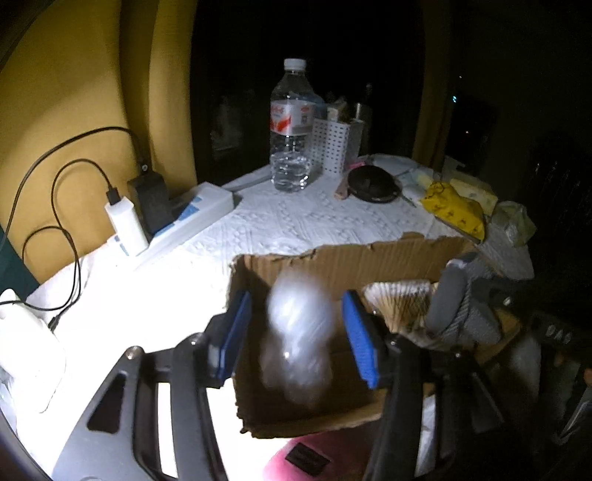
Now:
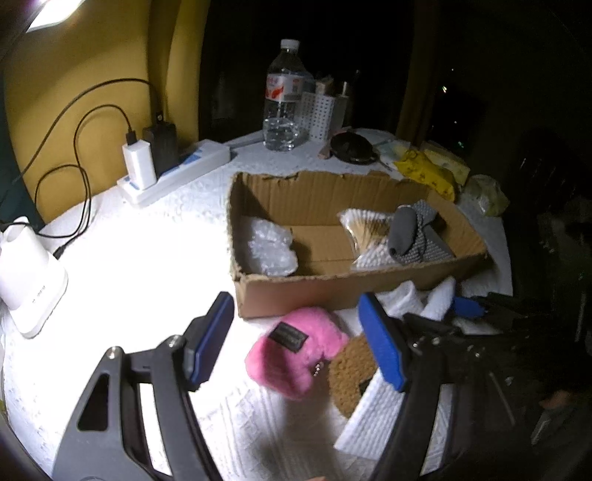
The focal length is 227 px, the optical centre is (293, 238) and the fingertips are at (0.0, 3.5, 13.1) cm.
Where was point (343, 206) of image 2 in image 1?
[369, 278]
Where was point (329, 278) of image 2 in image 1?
[359, 424]
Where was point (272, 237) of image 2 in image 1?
[286, 344]
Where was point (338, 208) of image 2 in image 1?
[364, 281]
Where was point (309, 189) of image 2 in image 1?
[330, 265]
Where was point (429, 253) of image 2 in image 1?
[470, 324]
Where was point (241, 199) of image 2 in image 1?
[246, 283]
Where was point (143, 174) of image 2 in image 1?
[131, 239]
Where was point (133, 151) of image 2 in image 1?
[115, 214]
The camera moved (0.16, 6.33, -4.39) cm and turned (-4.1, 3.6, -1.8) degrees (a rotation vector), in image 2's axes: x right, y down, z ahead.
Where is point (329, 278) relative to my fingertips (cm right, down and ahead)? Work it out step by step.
Same point in image 1: (359, 424)
Lens distortion: too large to triangulate
Depth ≈ 13.5 cm
Right of the camera = (x − centre x) × depth ÷ focal length = (329 − 293) × 13.5 ÷ 227 = 2.1 cm
Down from the camera = (y − centre y) × depth ÷ focal length = (278 − 238) × 13.5 ÷ 227 = 2.4 cm
Offset = (right, down, depth) − fingertips = (2.1, 2.4, 13.5) − (0.0, 3.5, 13.1) = (2.1, -1.1, 0.4) cm
Between the fingers? maybe
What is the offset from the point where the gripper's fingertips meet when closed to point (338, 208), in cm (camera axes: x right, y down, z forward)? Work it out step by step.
Same point in image 1: (364, 281)
Lens distortion: small
Corrected for the turn = (364, 281) rotated by (4.1, -3.6, 1.8) degrees = (347, 266)
Disparity in y = 266 − 208 = 58 px
Pixels from centre = 266 − 238 = 28 px
Depth = (focal length × move down − pixels from centre × move ahead) ÷ disparity = (227 × 6.33 − 28 × (-4.39)) ÷ 58 = (1436.91 − (-122.92)) ÷ 58 = 1559.83 ÷ 58 = 26.9 cm
Right of the camera ≈ 5.4 cm
Down from the camera ≈ -3.7 cm
Offset = (right, down, depth) − fingertips = (5.4, -3.7, 26.9) − (0.0, 3.5, 13.1) = (5.4, -7.2, 13.8) cm
Between the fingers? no
